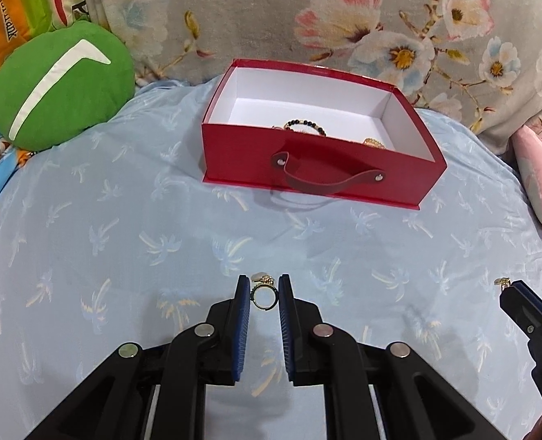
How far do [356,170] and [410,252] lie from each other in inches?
5.01

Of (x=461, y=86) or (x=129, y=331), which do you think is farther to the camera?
(x=461, y=86)

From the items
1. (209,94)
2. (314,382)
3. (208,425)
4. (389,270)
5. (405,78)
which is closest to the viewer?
(314,382)

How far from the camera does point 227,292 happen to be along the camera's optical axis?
231 mm

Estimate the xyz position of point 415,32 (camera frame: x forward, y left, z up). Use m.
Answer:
(0.368, -0.323, 0.411)

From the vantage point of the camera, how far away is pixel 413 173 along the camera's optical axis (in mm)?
293

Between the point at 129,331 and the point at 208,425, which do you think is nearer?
the point at 208,425

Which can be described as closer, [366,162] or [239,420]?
[239,420]

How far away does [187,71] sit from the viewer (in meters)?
0.496

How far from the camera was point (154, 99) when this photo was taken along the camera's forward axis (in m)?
0.450

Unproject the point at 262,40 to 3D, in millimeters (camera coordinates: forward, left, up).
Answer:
(439, 16, 384)

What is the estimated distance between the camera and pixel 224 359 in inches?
2.74

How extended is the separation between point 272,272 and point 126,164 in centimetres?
27.3

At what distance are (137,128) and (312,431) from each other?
19.84 inches

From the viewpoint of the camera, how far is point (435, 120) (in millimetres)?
518

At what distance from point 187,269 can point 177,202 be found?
0.317 feet

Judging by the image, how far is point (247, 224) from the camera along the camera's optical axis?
0.943 ft

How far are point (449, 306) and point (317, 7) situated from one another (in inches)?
21.87

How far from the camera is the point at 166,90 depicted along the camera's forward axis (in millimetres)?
465

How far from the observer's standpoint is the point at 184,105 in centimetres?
42.0

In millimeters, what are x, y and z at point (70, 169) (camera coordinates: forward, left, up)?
(315, 332, 83)

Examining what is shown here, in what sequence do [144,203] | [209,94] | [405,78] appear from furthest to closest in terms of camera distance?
[405,78], [209,94], [144,203]

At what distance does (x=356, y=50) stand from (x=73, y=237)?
628 mm
